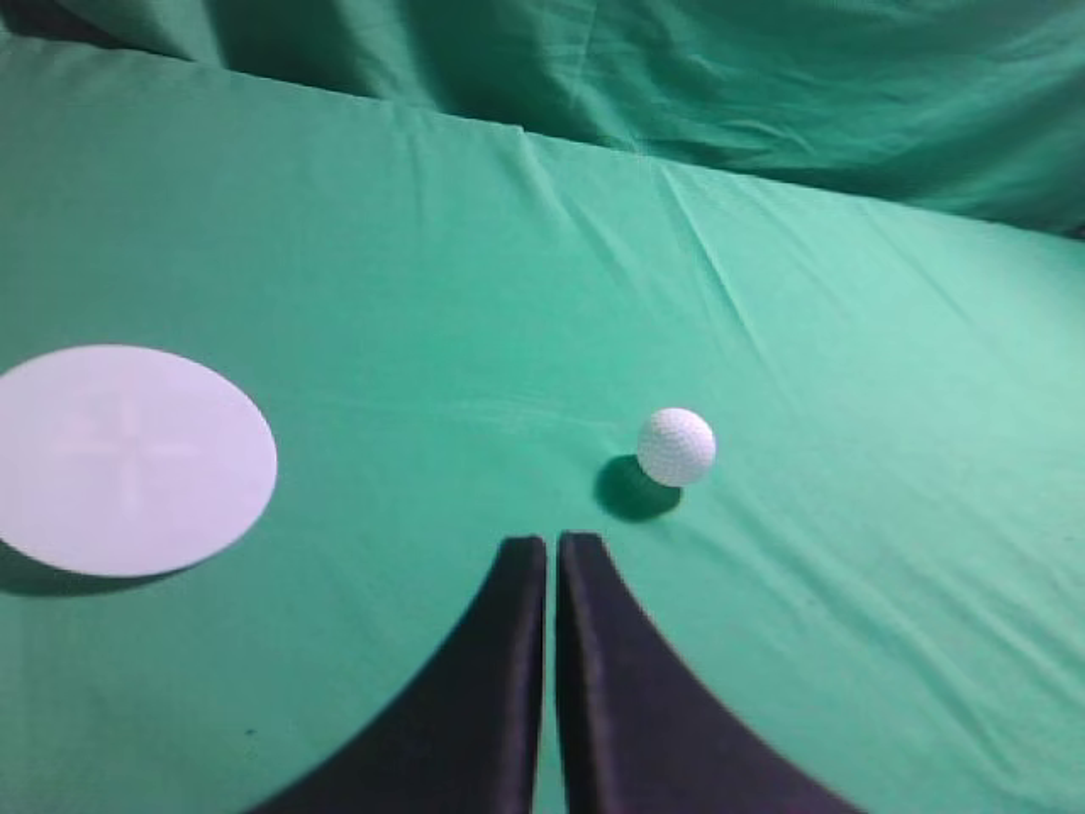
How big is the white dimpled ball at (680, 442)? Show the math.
True span ≈ 3.9 cm
Edges: (648, 475), (703, 420)
Span in pixels = √((703 − 648)² + (475 − 420)²) = 78 px
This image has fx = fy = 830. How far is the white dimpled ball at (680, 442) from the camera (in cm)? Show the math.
Depth = focal length × true span / span in pixels = 830 × 3.9 / 78 = 41.5 cm
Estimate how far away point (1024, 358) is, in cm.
66.1
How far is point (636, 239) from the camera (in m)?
0.63
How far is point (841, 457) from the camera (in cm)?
49.3
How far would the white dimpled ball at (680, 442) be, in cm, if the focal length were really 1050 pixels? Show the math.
Depth = focal length × true span / span in pixels = 1050 × 3.9 / 78 = 52.5 cm
